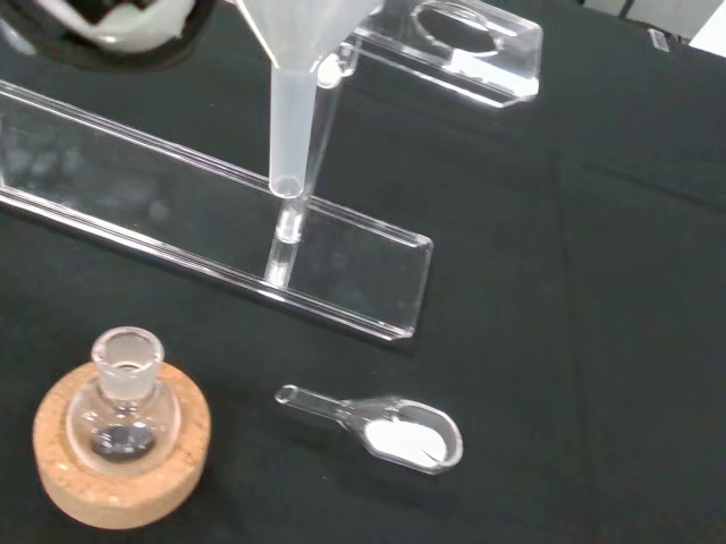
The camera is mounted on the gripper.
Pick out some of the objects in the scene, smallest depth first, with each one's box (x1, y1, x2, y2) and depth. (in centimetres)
glass round-bottom flask: [66, 328, 180, 476], 30.9 cm
glass weighing scoop: [276, 384, 463, 475], 38.9 cm
white powder: [364, 419, 447, 468], 38.9 cm
clear acrylic stand: [0, 0, 542, 341], 45.8 cm

